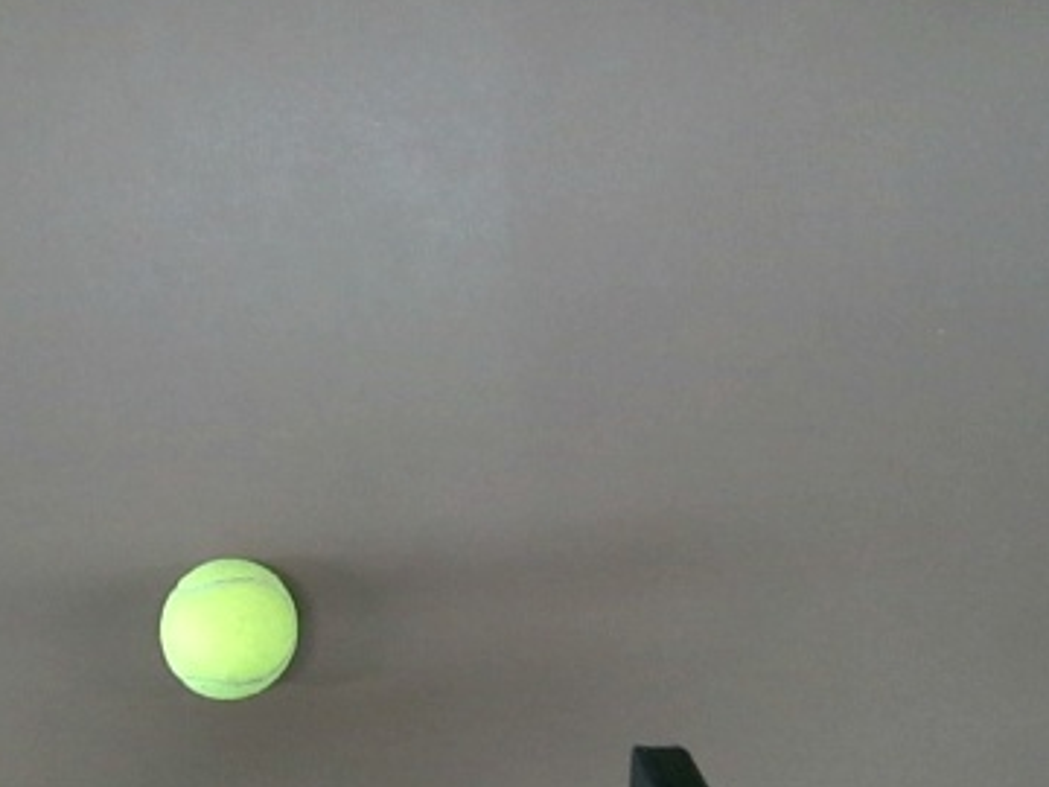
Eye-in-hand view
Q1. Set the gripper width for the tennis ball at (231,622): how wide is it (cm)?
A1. 6.2 cm wide.

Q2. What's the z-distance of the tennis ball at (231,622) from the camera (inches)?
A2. Approximately 20.4 in.

